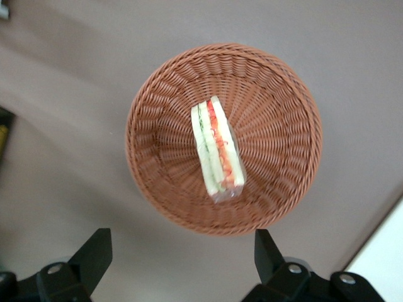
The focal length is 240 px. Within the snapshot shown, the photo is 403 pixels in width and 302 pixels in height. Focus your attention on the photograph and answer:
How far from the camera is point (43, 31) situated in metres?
0.403

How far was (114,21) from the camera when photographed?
0.391 metres

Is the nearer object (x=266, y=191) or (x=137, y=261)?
(x=266, y=191)

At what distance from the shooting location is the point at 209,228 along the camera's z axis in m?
0.399

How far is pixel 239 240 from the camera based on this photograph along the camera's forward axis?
45.7 cm

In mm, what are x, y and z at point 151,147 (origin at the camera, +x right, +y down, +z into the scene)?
(-87, -12, 413)

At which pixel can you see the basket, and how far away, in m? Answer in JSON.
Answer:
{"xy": [284, 125], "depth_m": 0.390}

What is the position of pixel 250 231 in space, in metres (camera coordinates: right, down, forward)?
(0.076, 0.123, 0.389)

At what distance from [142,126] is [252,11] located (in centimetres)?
24.6

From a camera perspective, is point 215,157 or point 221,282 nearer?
point 215,157

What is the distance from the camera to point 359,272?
0.450m

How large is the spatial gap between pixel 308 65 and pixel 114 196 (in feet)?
1.332

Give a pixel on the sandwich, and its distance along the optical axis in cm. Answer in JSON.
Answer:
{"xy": [217, 148], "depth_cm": 32.6}

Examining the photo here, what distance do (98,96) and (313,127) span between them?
0.351 m

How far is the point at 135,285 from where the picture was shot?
499 millimetres

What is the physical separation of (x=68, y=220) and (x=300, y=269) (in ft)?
1.615

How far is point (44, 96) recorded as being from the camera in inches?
16.82

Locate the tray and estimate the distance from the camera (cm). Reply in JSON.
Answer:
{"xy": [386, 265], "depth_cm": 44.2}

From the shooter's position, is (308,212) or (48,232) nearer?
(308,212)

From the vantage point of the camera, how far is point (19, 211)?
48.2 cm
